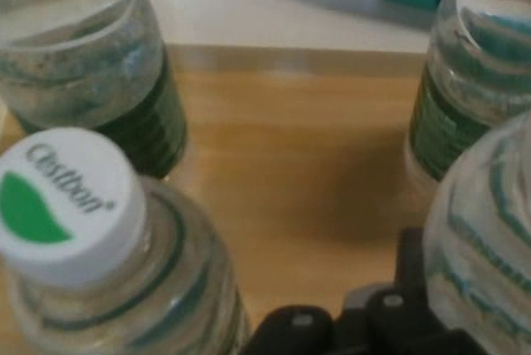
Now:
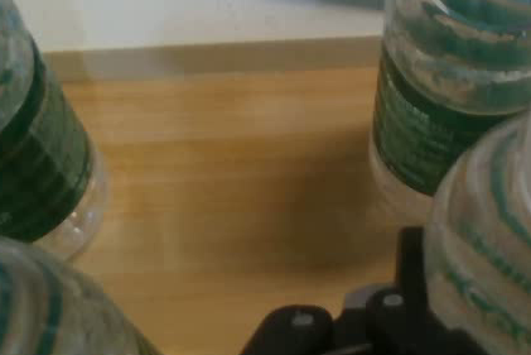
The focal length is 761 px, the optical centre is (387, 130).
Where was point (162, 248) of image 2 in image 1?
[232, 209]
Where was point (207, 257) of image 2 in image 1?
[267, 220]
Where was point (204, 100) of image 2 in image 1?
[273, 93]
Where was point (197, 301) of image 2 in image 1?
[257, 254]
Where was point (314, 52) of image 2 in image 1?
[366, 61]
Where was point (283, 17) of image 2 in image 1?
[342, 29]
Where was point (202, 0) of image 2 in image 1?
[276, 9]
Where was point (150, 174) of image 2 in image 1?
[226, 150]
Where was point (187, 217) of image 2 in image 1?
[253, 187]
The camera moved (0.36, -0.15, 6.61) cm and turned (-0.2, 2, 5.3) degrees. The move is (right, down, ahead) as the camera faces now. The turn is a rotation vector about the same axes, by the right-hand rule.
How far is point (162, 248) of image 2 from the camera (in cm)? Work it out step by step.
In image 1: (232, 209)
Lens distortion: small
Without the rotation = (232, 209) rotated by (0.2, -2, -5.3) degrees = (212, 222)
Shift in x = 212 - 162 = 50 px
Pixels from centre = 212 - 387 = -175 px
Depth = (focal length * move right - pixels from centre * move ahead) / shift = (761 * 0.36 - (-175) * 6.61) / 50 = (273.96 - (-1156.75)) / 50 = 1430.71 / 50 = 28.6 cm
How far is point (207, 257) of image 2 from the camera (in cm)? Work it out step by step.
In image 1: (267, 220)
Lens distortion: small
Without the rotation = (267, 220) rotated by (0.2, -2, -5.3) degrees = (248, 230)
Shift in x = 248 - 207 = 41 px
Pixels from centre = 248 - 387 = -139 px
Depth = (focal length * move right - pixels from centre * move ahead) / shift = (761 * 0.36 - (-139) * 6.61) / 41 = (273.96 - (-918.79)) / 41 = 1192.75 / 41 = 29.1 cm
